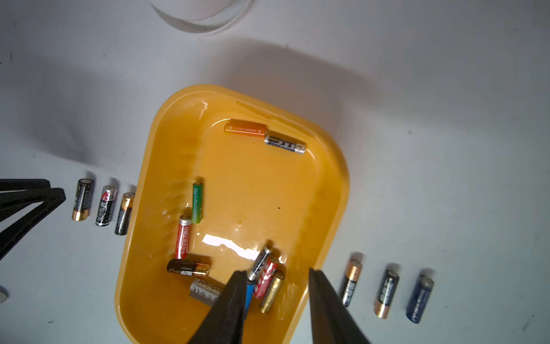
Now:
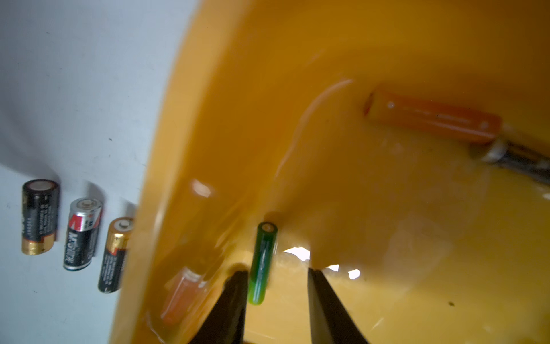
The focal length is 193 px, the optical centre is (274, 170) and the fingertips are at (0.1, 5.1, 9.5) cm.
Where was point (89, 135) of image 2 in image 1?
[113, 153]
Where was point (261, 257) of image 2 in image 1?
[195, 194]
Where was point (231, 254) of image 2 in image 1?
[182, 201]
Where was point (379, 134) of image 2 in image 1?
[234, 138]
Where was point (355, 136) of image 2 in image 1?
[227, 140]
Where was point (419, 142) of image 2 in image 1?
[250, 139]
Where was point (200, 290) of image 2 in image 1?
[169, 222]
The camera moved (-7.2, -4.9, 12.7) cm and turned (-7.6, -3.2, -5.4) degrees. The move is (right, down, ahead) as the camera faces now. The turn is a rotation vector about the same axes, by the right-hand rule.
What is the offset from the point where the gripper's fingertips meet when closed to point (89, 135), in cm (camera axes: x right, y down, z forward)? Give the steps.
Match in image 1: (113, 153)
Lens distortion: small
Corrected for the turn = (113, 153) rotated by (7.6, 3.2, 5.4) degrees = (130, 114)
Disparity in x = 130 − 89 = 41 px
Pixels from centre = 130 − 274 = -144 px
Depth = (focal length × move right − pixels from centre × move ahead) / disparity = (193 × (-7.2) − (-144) × 12.7) / 41 = (-1389.6 − (-1828.8)) / 41 = 439.2 / 41 = 10.7 cm
Right of the camera = (x − centre x) × depth / focal length = (89 − 274) × 10.7 / 193 = -10.3 cm
Down from the camera = (y − centre y) × depth / focal length = (135 − 170) × 10.7 / 193 = -1.9 cm
Offset = (right, down, depth) − fingertips = (-10.3, -1.9, 10.7) − (0.1, 5.1, 9.5) = (-10.4, -7.0, 1.2) cm
Between the fingers? no
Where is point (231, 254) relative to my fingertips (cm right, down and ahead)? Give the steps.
Match in image 1: (182, 201)
Lens distortion: small
Corrected for the turn = (182, 201) rotated by (7.6, 3.2, 5.4) degrees = (194, 167)
Disparity in y = 167 − 254 = -87 px
Pixels from centre = 167 − 170 = -3 px
Depth = (focal length × move down − pixels from centre × move ahead) / disparity = (193 × (-4.9) − (-3) × 12.7) / (-87) = (-945.7 − (-38.1)) / (-87) = -907.6 / (-87) = 10.4 cm
Right of the camera ≈ -2.3 cm
Down from the camera ≈ 4.2 cm
Offset = (right, down, depth) − fingertips = (-2.3, 4.2, 10.4) − (0.1, 5.1, 9.5) = (-2.4, -0.9, 0.9) cm
Between the fingers? maybe
